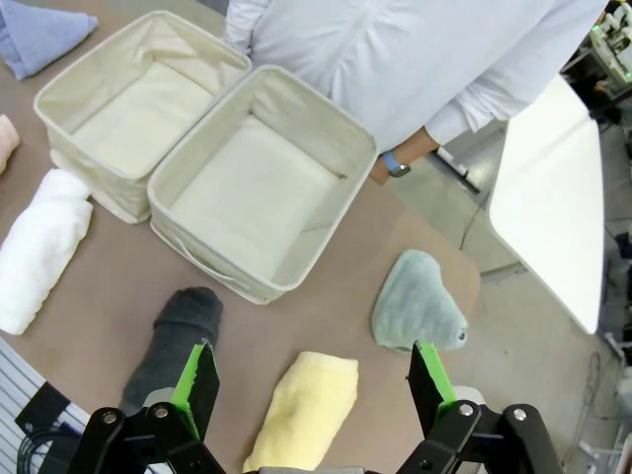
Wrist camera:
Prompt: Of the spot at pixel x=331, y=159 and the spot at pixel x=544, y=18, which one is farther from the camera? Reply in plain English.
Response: The spot at pixel x=331, y=159 is more distant.

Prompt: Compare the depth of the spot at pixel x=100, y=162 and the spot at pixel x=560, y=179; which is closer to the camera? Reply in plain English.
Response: The spot at pixel x=100, y=162 is the nearer one.

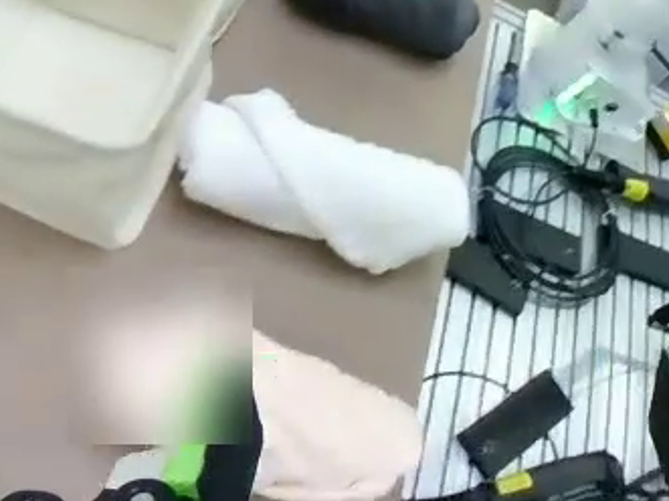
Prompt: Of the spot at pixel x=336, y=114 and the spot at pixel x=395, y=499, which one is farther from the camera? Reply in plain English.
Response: The spot at pixel x=336, y=114 is more distant.

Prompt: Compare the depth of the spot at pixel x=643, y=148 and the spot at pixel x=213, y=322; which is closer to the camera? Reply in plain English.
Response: The spot at pixel x=213, y=322 is the nearer one.

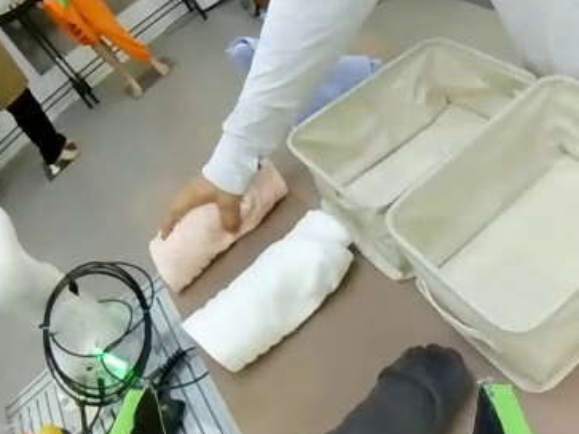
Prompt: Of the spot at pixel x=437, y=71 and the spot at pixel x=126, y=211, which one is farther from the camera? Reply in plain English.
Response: The spot at pixel x=126, y=211 is more distant.

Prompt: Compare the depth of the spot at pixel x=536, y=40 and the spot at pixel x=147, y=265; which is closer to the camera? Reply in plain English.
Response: The spot at pixel x=536, y=40 is the nearer one.

